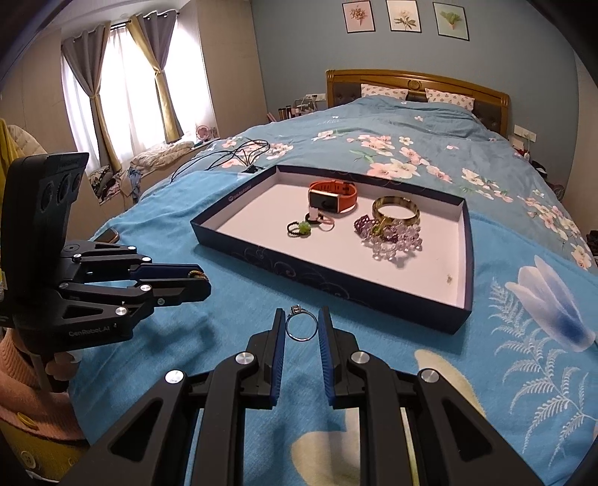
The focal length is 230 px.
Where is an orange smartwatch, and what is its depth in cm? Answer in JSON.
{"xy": [333, 196], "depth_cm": 27.0}
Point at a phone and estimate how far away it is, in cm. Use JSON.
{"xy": [111, 235], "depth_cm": 32.2}
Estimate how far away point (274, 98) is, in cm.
237.8
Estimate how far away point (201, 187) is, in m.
0.42
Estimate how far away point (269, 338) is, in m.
0.10
